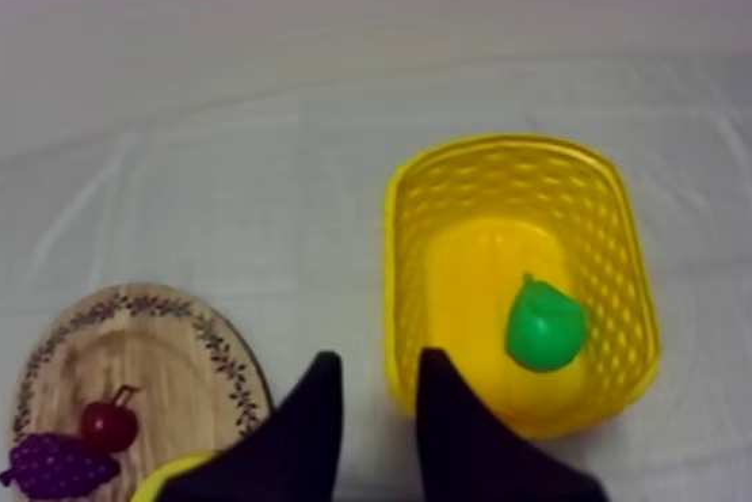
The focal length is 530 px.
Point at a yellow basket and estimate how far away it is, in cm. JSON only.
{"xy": [613, 229], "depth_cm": 38.4}
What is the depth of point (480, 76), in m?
0.565
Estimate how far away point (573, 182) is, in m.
0.412
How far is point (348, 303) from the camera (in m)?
0.458
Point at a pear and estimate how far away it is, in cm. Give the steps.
Pixel: (548, 324)
Edge pixels: (529, 368), (562, 293)
Apparent size = √((562 − 529)² + (368 − 293)²) = 82 px
Real size ≈ 6.4 cm
Distance from the camera = focal length × real size ÷ apparent size = 530 × 6.4 ÷ 82 = 41.4 cm
